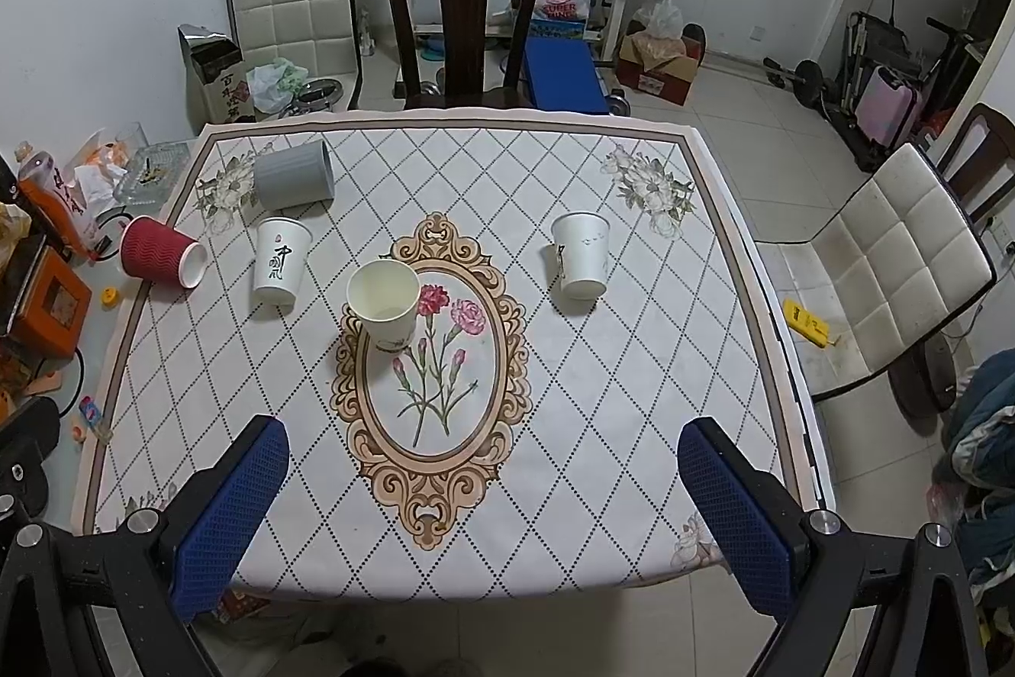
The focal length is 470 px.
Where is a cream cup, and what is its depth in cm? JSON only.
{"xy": [385, 304], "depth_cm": 46.0}
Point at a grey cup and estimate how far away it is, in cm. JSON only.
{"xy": [293, 176], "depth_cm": 58.1}
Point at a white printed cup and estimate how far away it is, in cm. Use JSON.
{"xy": [281, 258], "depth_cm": 51.6}
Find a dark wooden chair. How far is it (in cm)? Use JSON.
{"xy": [463, 20], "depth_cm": 117.1}
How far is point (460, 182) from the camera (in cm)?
67.2
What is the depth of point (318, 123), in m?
0.744
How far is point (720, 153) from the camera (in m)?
1.944
